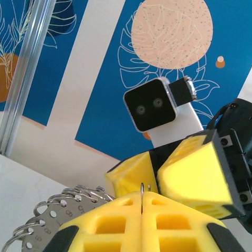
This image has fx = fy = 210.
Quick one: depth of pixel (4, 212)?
approx. 47.9 cm
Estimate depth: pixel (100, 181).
approx. 70.2 cm
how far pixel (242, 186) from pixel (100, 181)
approx. 58.9 cm
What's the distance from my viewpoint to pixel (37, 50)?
approx. 68.5 cm
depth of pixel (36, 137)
approx. 73.5 cm
